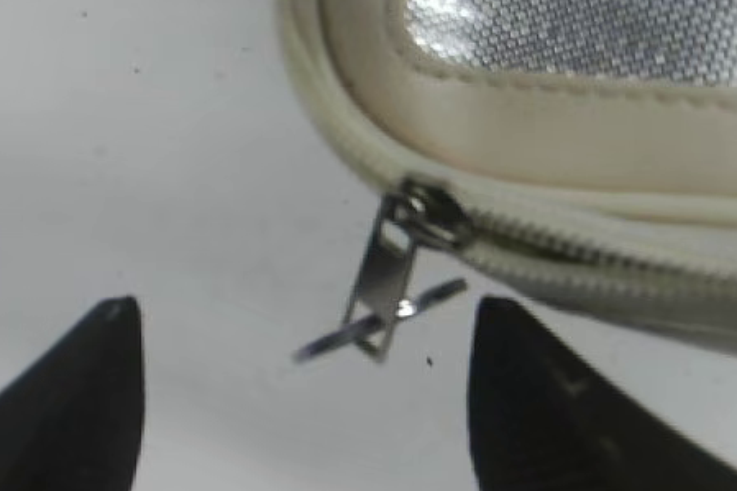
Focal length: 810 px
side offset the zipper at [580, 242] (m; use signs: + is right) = 0.03
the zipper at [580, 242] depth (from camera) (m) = 0.10
